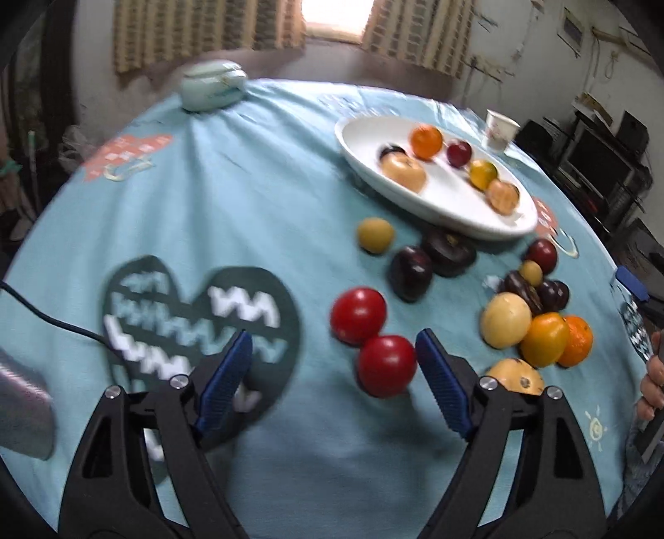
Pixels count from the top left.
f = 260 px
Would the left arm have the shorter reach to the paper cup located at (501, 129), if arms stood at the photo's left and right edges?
no
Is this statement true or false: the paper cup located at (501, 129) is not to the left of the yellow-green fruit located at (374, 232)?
true
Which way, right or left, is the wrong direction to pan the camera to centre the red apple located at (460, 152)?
left
